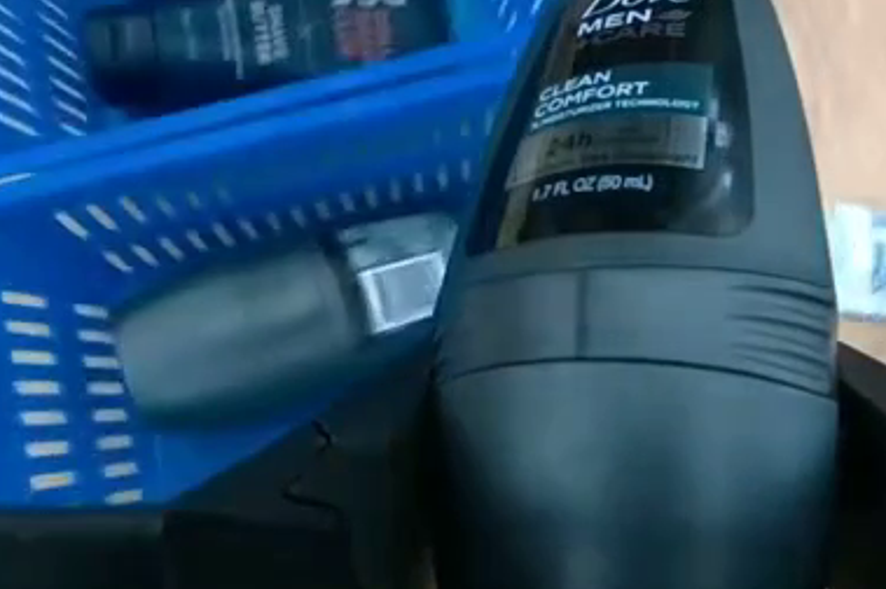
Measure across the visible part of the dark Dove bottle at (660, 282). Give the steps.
Physical span ≈ 4.3 cm
Endpoints: (447, 282), (831, 282)
Span in pixels = 831 - 447 = 384 px
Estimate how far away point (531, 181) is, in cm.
8.8
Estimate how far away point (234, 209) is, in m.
0.192
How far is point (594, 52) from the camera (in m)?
0.097
